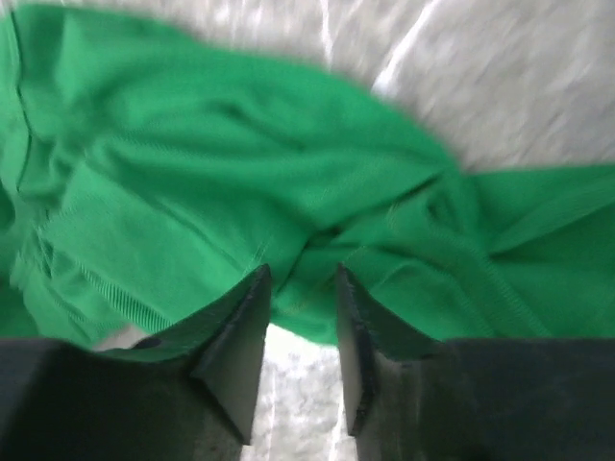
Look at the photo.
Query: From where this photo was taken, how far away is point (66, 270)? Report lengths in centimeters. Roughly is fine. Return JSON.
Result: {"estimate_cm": 20}
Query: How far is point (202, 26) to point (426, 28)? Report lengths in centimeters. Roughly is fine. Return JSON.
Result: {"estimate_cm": 12}
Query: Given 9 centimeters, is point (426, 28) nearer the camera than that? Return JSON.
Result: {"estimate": false}
